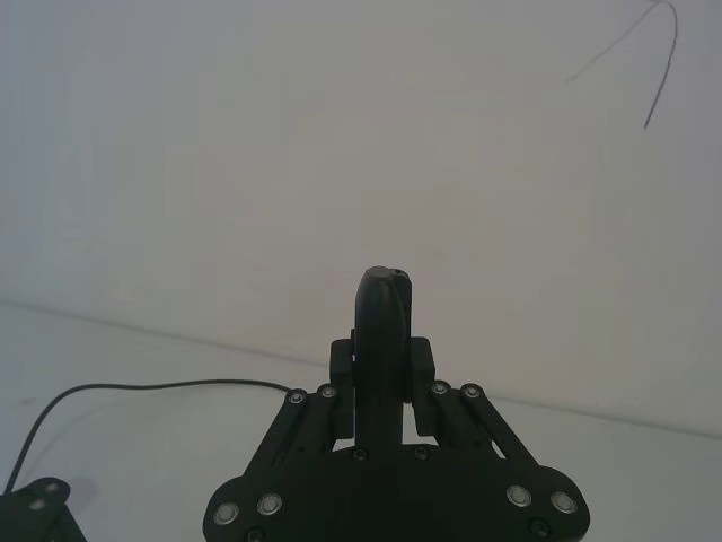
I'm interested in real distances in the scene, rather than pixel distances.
From the spot at (146,309) to the spot at (618,469) it is 60.0 cm.
From the spot at (119,283) to the spot at (84,453) it is 28.2 cm.
From the spot at (668,112) to the spot at (378,211) it is 28.4 cm.
The spot at (378,211) has a depth from the camera of 48.8 cm.
The spot at (618,469) lies at roughly 41.3 cm from the camera.
